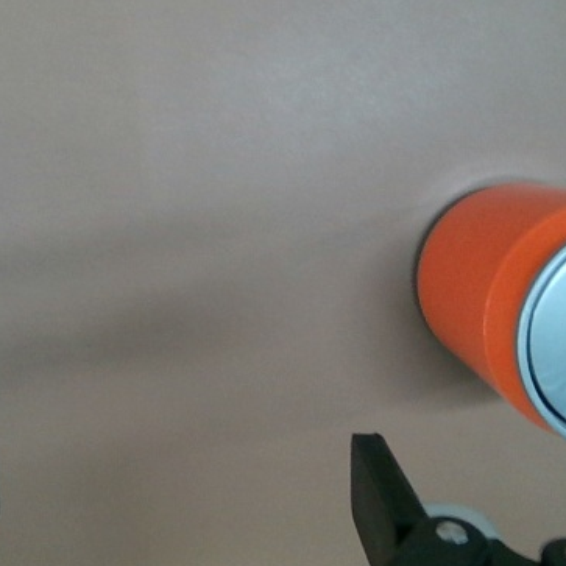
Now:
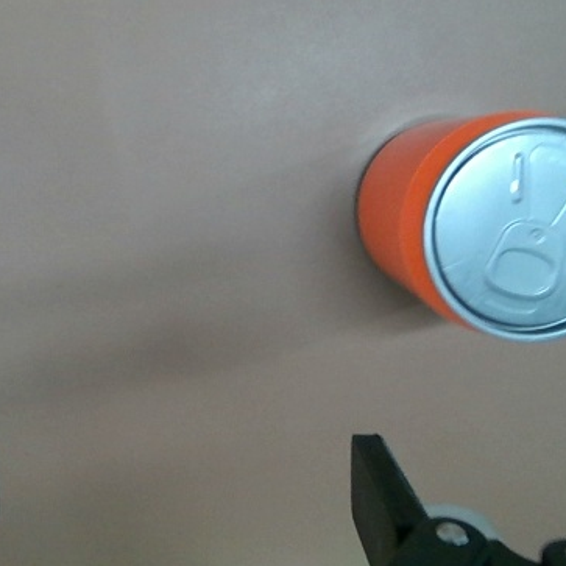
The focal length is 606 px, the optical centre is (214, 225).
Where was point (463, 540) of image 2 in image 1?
on the gripper
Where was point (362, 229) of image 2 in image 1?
[422, 298]
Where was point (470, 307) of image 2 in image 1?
[564, 418]
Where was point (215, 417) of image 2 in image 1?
[252, 489]
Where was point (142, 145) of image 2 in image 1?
[184, 198]
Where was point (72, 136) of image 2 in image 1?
[108, 185]
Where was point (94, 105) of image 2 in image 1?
[133, 153]
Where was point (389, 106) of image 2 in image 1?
[455, 165]
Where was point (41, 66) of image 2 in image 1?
[77, 109]
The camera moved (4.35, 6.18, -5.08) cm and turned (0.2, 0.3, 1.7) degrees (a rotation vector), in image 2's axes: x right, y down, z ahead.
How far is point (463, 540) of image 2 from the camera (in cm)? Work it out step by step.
In image 1: it moves with the camera, so can't triangulate
Depth by eye ≈ 10.4 cm
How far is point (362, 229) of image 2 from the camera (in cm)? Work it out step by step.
In image 1: (422, 298)
Lens distortion: small
Corrected for the turn = (422, 298) rotated by (-0.2, -0.3, -1.7) degrees = (421, 294)
Parallax in y = 294 - 229 = 65 px
Pixels from centre = 294 - 225 = 69 px
Depth = (focal length · move down - pixels from centre · move ahead) / parallax = (606 · 6.18 - 69 · (-5.08)) / 65 = (3745.08 - (-350.52)) / 65 = 4095.6 / 65 = 63.0 cm
